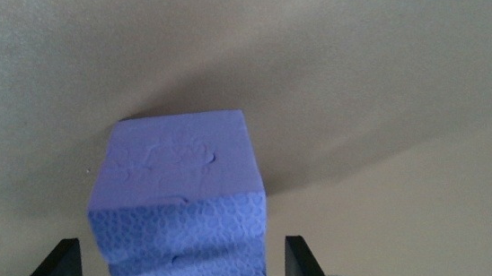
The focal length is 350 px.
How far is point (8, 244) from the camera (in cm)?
19.5
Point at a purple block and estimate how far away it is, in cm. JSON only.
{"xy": [178, 205], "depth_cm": 11.1}
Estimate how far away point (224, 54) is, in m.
0.149
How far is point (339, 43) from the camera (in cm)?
14.9
